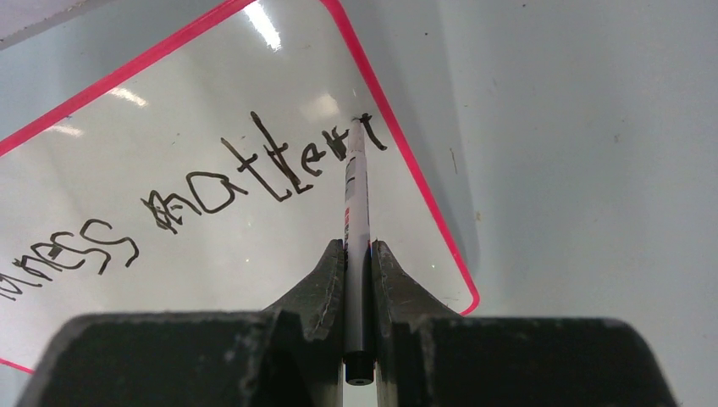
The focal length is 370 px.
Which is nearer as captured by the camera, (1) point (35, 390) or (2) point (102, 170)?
(1) point (35, 390)

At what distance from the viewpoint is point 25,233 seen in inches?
9.16

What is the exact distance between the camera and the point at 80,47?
51.4 centimetres

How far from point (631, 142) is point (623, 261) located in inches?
4.04

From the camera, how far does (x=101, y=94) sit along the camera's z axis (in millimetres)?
177

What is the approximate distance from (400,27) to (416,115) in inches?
3.71

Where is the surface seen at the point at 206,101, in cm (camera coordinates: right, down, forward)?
(-7.9, -5.2, 18.3)

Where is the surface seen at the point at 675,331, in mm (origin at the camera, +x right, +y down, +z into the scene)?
(259, 105, 298)

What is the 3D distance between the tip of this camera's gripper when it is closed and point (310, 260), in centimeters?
12.2

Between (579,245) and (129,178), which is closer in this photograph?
(129,178)

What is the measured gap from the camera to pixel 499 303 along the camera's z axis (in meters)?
0.337

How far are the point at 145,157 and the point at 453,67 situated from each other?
283 mm

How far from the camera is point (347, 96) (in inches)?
7.31

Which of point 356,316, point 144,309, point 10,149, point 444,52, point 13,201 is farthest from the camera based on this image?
point 444,52

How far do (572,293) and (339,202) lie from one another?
0.768ft

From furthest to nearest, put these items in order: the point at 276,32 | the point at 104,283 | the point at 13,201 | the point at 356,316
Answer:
the point at 104,283 → the point at 13,201 → the point at 276,32 → the point at 356,316

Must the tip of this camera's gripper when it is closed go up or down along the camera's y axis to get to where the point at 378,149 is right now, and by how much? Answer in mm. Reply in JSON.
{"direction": "up", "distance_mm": 49}

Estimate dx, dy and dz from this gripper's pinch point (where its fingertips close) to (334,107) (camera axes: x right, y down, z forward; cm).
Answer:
(-1.4, -6.8, 3.9)

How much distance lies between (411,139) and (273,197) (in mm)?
186

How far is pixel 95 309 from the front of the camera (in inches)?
11.32

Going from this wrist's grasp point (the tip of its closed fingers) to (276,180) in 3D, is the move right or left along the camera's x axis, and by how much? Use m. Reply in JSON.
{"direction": "left", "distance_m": 0.050}

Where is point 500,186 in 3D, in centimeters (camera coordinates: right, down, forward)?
(13.0, -1.8, 34.0)

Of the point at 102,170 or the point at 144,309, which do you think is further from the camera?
the point at 144,309

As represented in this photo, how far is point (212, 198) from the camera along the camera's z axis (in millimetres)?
223

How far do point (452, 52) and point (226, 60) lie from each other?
25.5 centimetres

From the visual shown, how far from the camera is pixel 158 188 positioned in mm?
216

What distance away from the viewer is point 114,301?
0.927 ft
